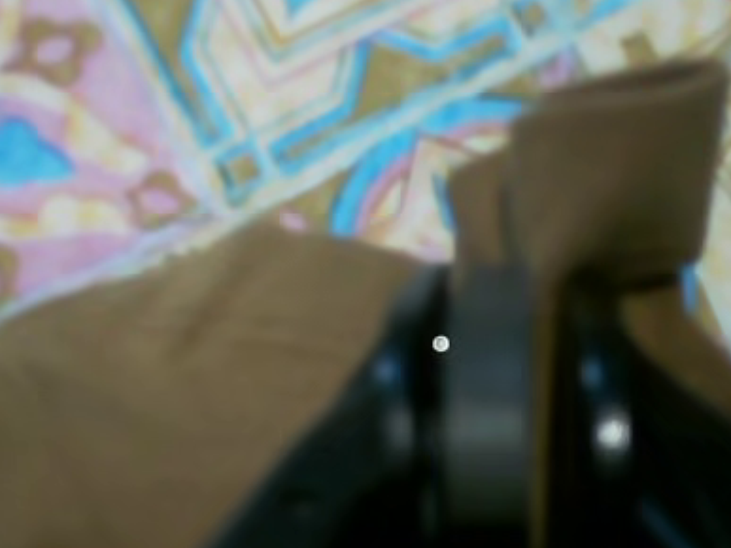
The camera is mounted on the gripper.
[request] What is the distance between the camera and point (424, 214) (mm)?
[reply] approx. 226 mm
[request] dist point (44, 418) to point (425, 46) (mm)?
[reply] approx. 116 mm
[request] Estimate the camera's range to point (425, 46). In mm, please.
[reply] approx. 235 mm
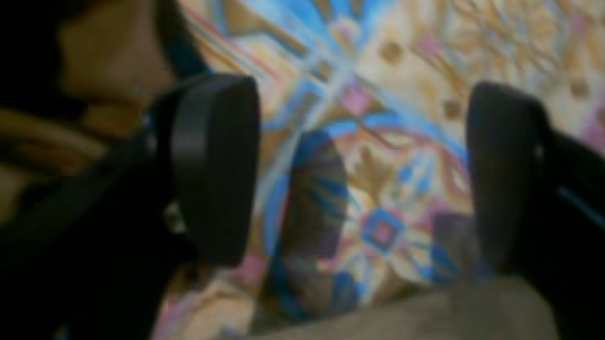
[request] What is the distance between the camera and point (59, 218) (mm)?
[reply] approx. 68 mm
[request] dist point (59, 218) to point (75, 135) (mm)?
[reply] approx. 111 mm
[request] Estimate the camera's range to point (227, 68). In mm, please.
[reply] approx. 175 mm
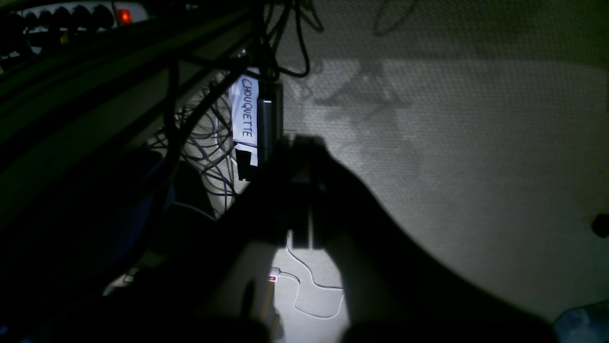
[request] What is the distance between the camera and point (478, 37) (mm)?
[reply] approx. 345 mm
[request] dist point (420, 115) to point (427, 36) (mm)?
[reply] approx. 108 mm
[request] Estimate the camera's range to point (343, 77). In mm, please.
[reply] approx. 379 mm
